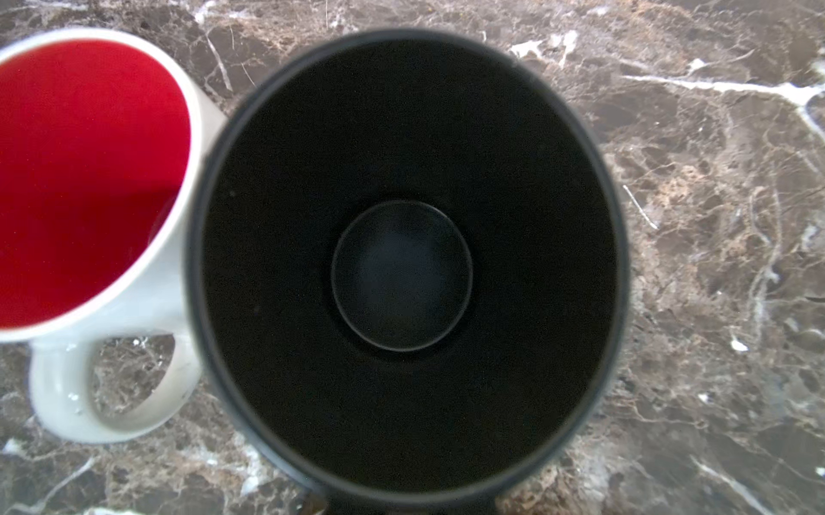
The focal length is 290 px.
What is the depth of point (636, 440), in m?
0.135
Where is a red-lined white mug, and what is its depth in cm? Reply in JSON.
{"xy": [110, 125], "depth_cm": 10.7}
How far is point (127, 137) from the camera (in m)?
0.114
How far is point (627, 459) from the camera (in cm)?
13.3
